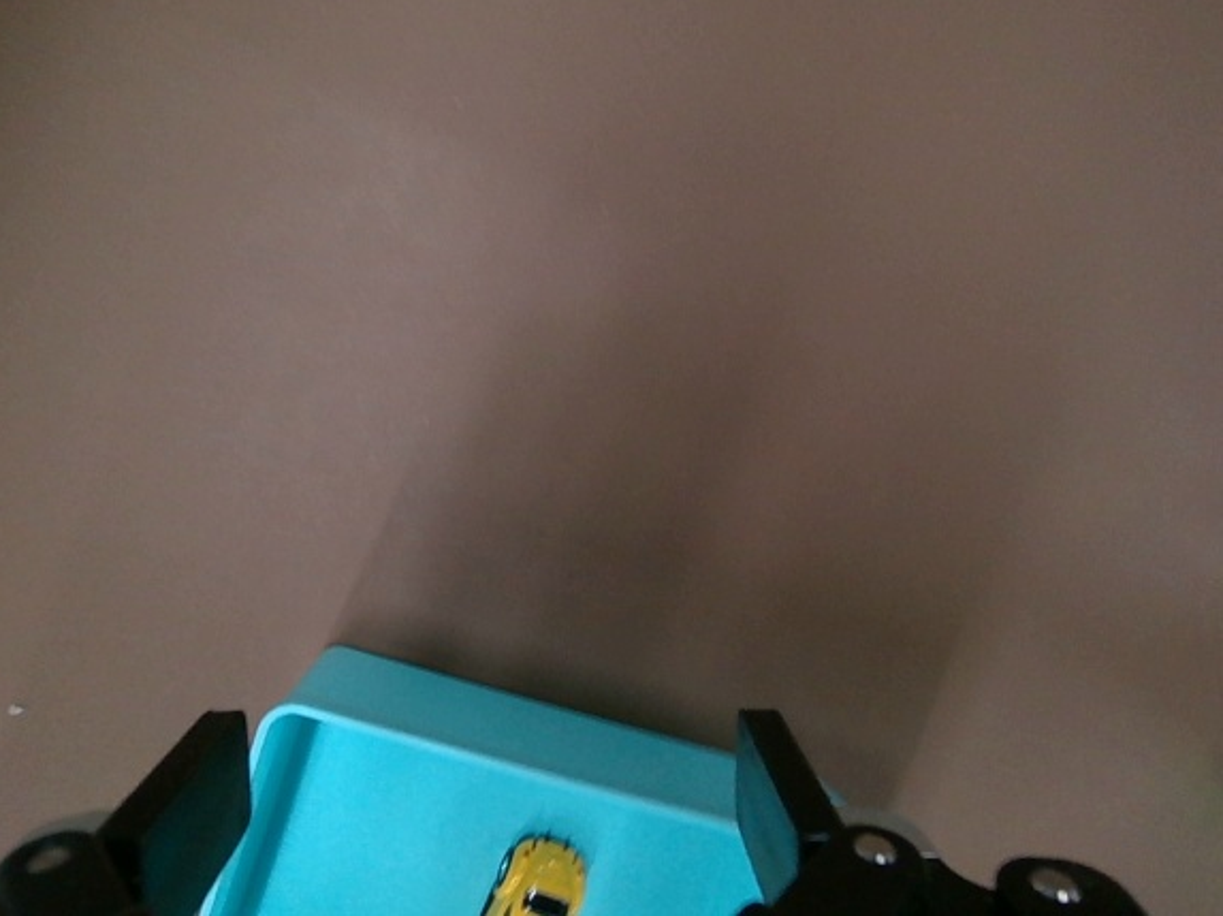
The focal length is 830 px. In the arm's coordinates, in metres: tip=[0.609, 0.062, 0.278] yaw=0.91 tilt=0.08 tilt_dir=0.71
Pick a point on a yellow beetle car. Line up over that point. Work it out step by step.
Yellow beetle car: pixel (543, 878)
Where the gripper would land: (485, 475)
Offset right in the image ≈ 0.025 m
Offset up in the image ≈ -0.214 m
Image right, in the arm's axes = (cos(yaw), sin(yaw)) = (cos(0.91), sin(0.91)) = (0.614, 0.790)
Image up, in the arm's axes = (-sin(yaw), cos(yaw)) = (-0.790, 0.614)
Move = offset right * image right + offset up * image up = 0.025 * (0.614, 0.790) + (-0.214) * (-0.790, 0.614) = (0.184, -0.112) m
Target = tip + move = (0.609, 0.062) + (0.184, -0.112) = (0.793, -0.050) m
Distance to move = sqrt(0.184^2 + (-0.112)^2) = 0.215 m
Lined up already (within 0.02 m)? 0.215 >= 0.02, so no
